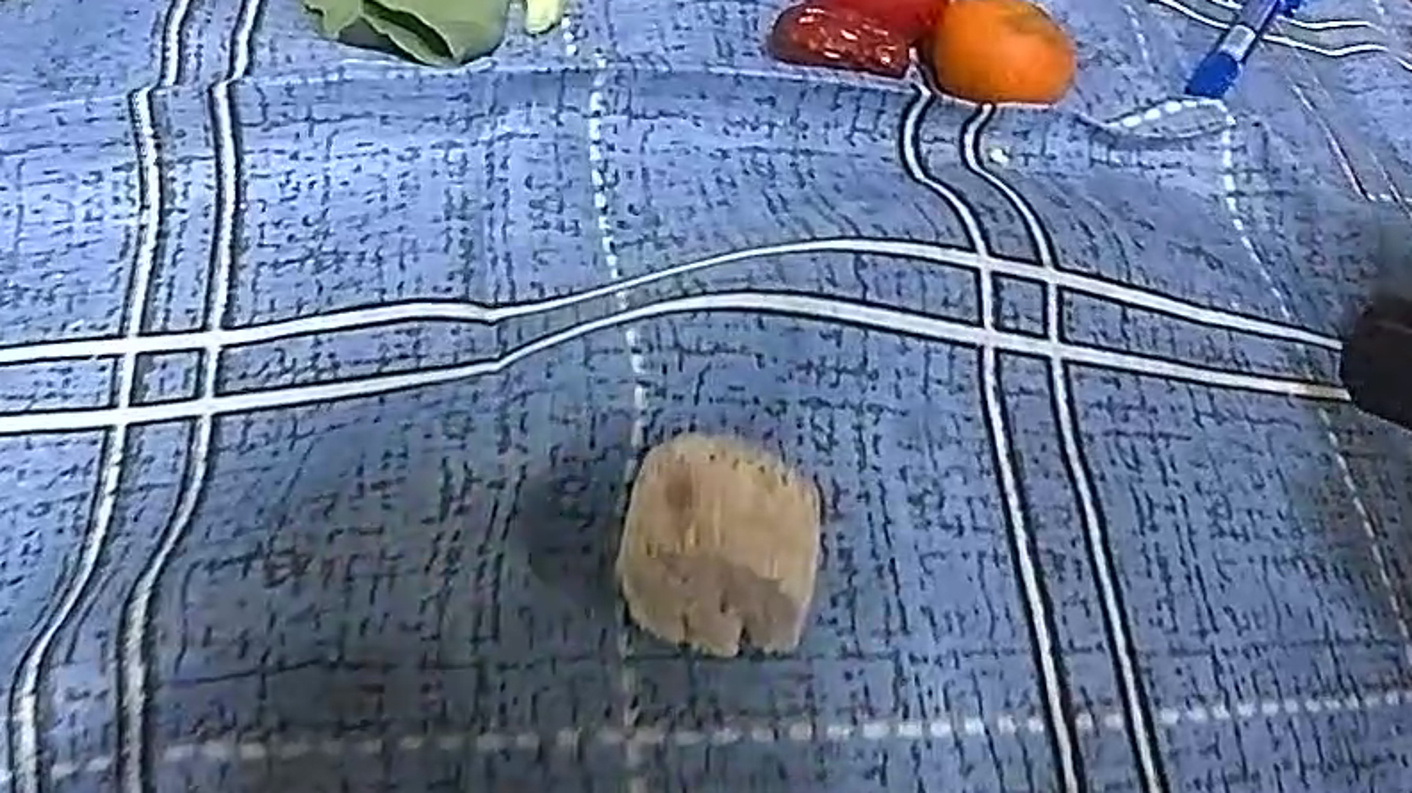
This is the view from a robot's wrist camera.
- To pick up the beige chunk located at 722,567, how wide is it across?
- Roughly 2.7 cm.
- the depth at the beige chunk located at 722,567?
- Roughly 14.2 cm.
